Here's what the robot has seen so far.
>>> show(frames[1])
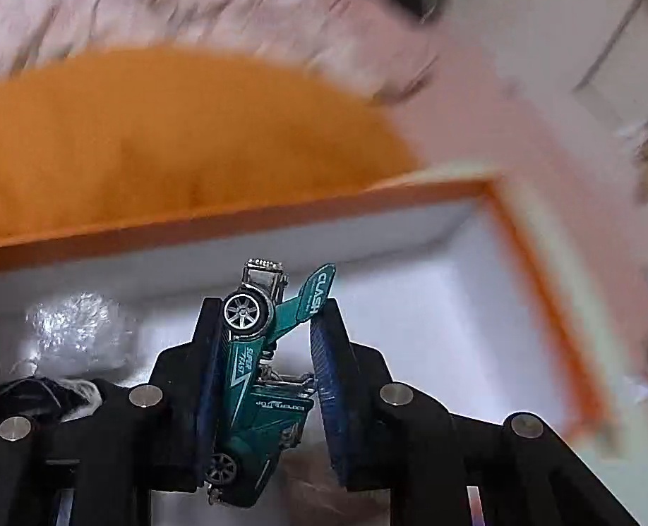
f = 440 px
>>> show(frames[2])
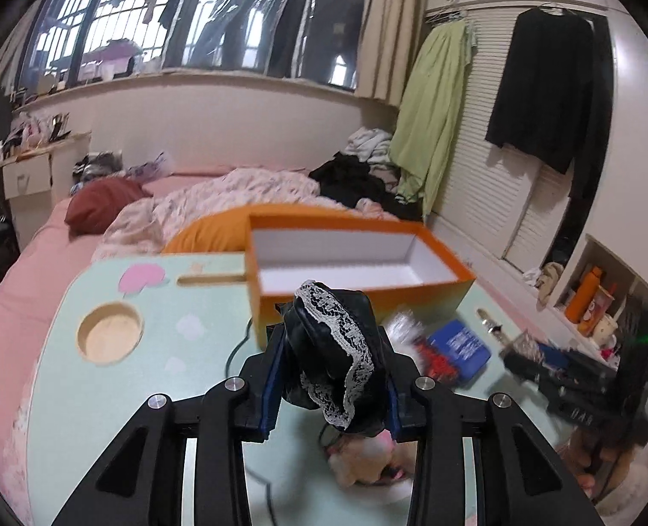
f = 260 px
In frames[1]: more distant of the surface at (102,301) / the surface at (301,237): The surface at (301,237).
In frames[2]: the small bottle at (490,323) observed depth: 12.3 in.
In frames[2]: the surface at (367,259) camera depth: 14.0 in.
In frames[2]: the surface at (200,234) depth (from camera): 12.8 in.
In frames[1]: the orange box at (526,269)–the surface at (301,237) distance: 4.2 in.
